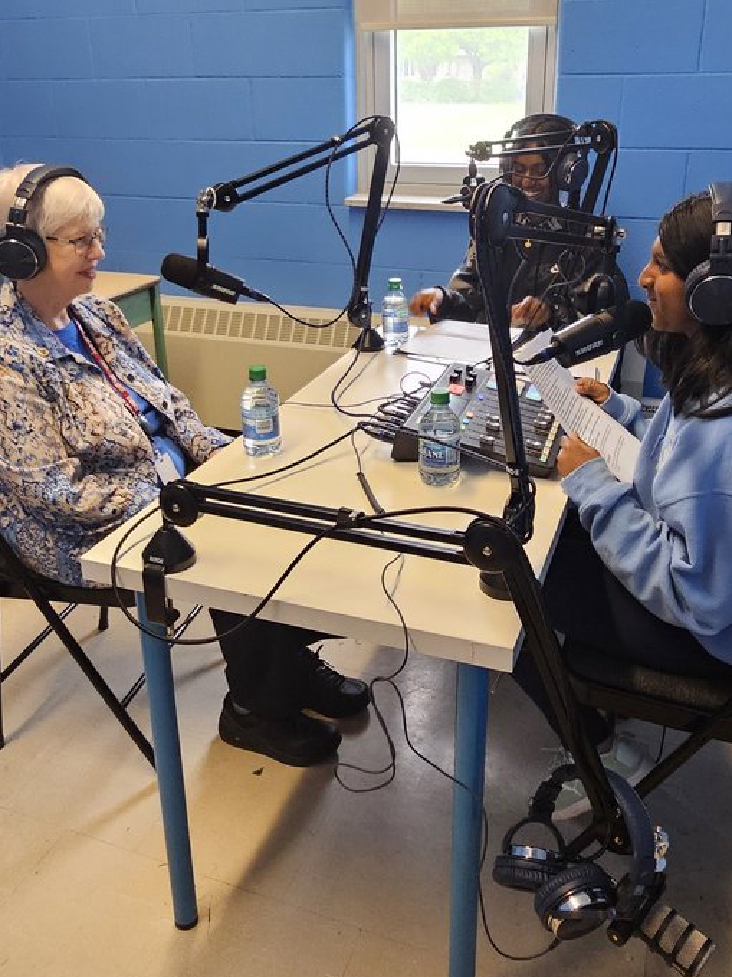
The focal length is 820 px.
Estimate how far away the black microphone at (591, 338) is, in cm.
99.9
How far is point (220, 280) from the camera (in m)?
1.327
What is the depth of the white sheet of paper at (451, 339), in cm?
212.1
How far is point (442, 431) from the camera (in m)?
1.365
